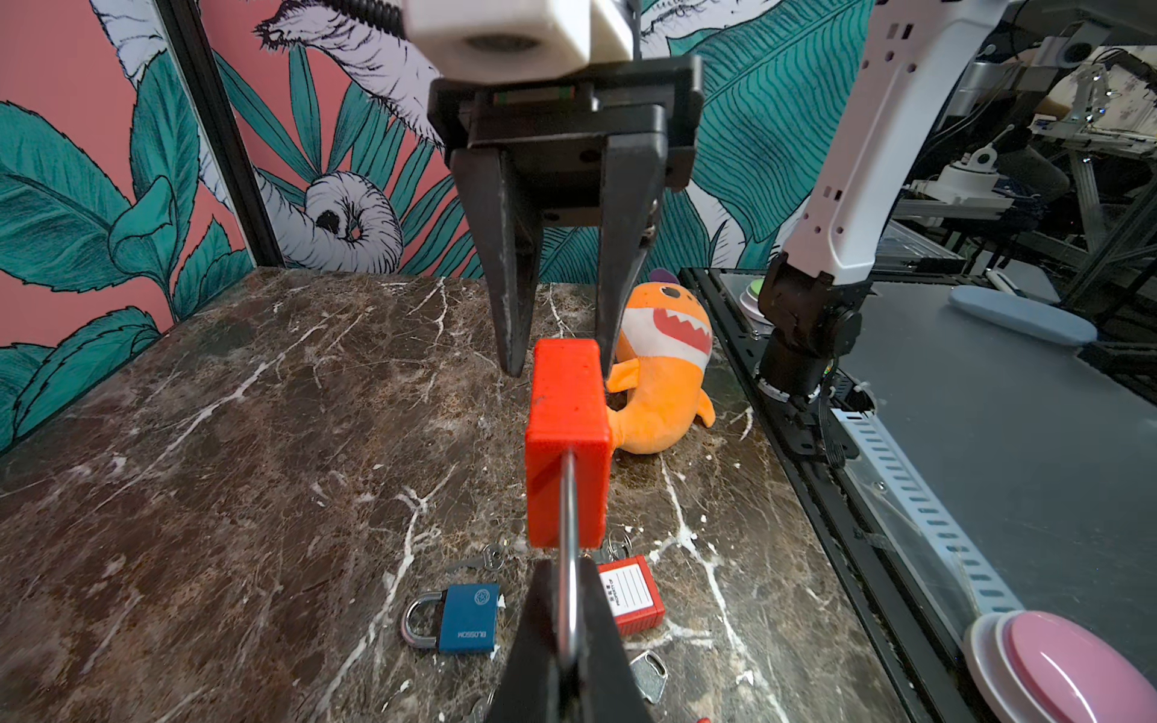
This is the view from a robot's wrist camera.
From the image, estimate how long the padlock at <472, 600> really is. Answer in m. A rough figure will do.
Approximately 0.06 metres
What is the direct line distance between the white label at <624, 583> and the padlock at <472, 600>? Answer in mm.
Approximately 104 millimetres
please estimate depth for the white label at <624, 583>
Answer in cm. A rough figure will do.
Approximately 28 centimetres
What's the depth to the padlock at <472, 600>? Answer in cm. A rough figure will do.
Approximately 27 centimetres
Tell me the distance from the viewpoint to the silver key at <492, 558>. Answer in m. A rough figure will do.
Approximately 0.31 metres
